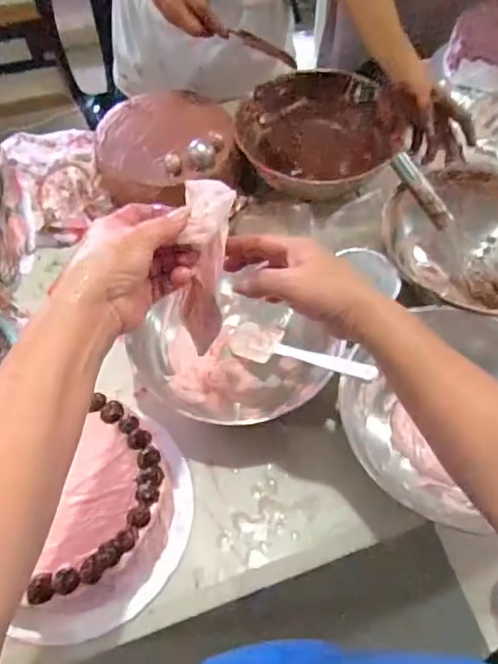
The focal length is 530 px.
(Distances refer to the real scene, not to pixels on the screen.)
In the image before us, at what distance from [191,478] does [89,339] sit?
0.30 meters

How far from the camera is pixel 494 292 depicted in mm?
697

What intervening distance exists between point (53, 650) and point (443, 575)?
377 millimetres

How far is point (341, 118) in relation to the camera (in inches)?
32.49

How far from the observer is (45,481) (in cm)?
29.0

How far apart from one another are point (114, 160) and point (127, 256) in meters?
0.44

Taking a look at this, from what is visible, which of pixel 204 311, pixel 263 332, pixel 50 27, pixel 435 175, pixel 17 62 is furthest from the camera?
pixel 17 62

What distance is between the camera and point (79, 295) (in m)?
0.33

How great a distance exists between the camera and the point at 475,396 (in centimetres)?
33.7

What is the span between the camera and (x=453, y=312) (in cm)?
58.1

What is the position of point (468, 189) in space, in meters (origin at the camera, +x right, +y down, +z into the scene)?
(0.301, -0.195, 0.729)

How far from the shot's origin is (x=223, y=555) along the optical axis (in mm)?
544

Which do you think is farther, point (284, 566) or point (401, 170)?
point (401, 170)

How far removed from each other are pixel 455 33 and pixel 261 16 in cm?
34.2

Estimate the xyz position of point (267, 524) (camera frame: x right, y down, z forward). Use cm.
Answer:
(2.0, 20.4, 56.2)

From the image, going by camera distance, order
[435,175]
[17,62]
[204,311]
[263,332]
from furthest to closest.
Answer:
[17,62] > [435,175] > [263,332] > [204,311]

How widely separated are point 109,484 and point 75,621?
133 millimetres

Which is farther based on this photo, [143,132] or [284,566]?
[143,132]

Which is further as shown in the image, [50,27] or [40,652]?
[50,27]

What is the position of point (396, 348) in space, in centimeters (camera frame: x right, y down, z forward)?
(10.1, 1.1, 36.5)

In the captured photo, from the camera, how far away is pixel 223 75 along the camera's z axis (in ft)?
2.85

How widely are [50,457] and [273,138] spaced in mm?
675

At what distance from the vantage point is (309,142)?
0.83 meters
